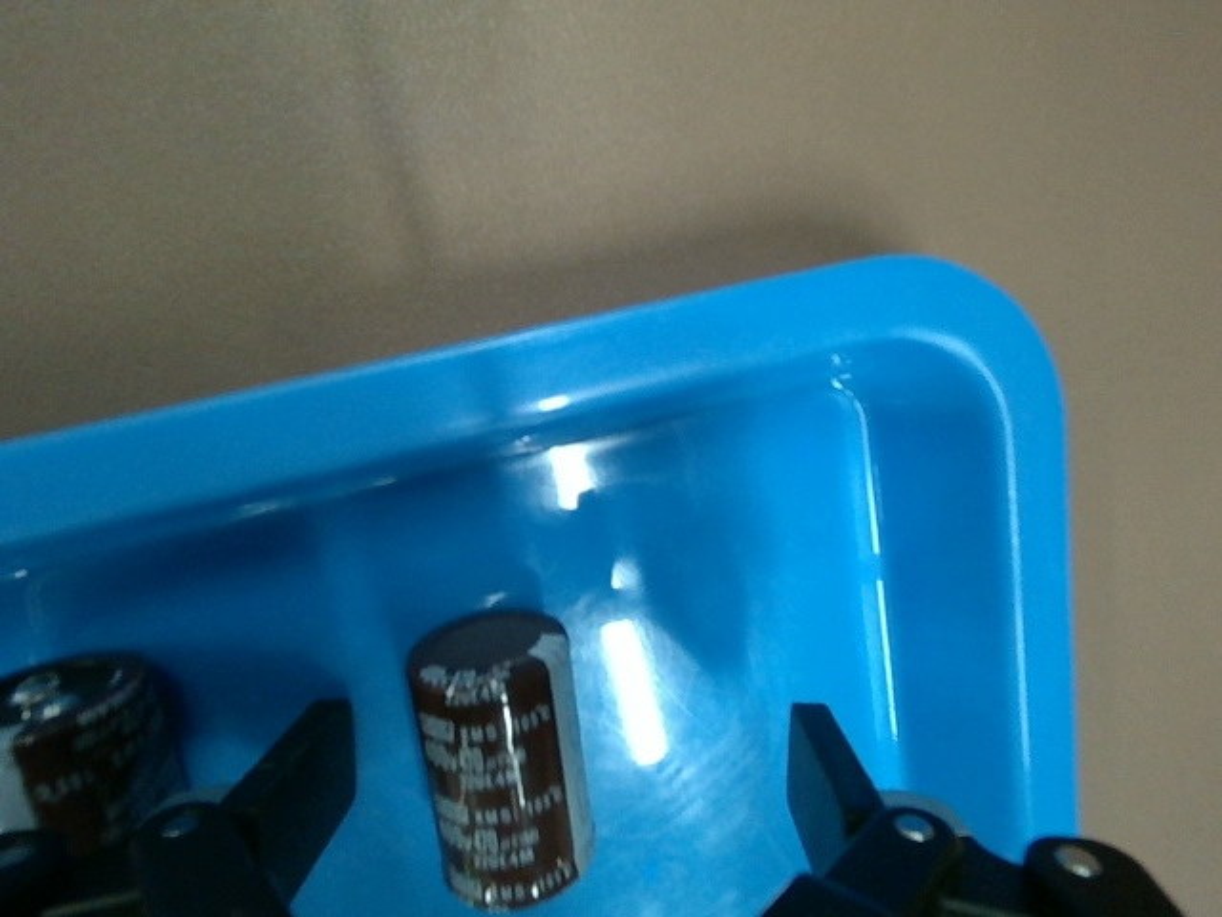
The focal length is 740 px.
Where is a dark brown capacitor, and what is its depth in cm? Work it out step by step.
Location: (497, 772)
Endpoints: (429, 772), (581, 747)
Apparent size = √((581 − 429)² + (772 − 747)²) = 154 px
Real size ≈ 2.7 cm
Depth = focal length × real size / apparent size = 740 × 2.7 / 154 = 13.0 cm
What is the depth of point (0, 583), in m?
0.127
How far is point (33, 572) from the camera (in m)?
0.128
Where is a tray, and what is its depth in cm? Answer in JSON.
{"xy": [764, 316], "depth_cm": 11.6}
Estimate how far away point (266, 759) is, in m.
0.125
